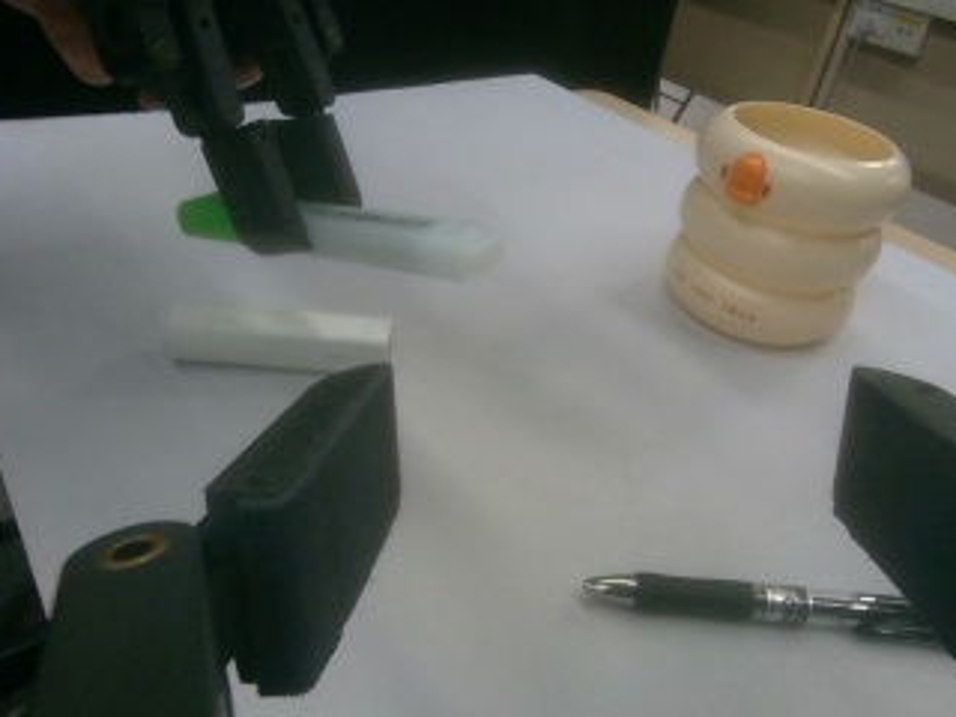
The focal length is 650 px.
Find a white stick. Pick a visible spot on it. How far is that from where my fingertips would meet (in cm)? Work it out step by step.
Where the fingertips would meet: at (609, 396), depth ≈ 11.2 cm
White stick: at (279, 336), depth ≈ 26.3 cm
Forward = object depth - fingertip depth = 26.3 - 11.2 = 15.1 cm
Right of the fingertips ≈ -12.2 cm
Down from the fingertips ≈ -1.6 cm
Total distance = sqrt(forward^2 + right^2 + down^2) = sqrt(15.1^2 + (-12.2)^2 + (-1.6)^2) = 19.5 cm
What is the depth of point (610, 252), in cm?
39.8
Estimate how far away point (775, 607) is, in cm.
20.8
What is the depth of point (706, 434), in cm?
28.2
